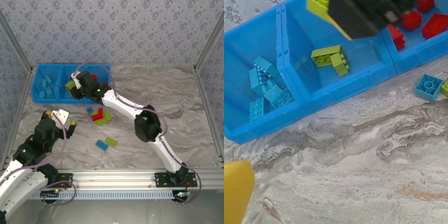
Question: Looking at the gripper, is the bin located at (316,101) off to its left or its right?
Answer: left

Question: How far does the camera sit from the bin located at (316,101) (cm)? Just the number.
Answer: 35.5

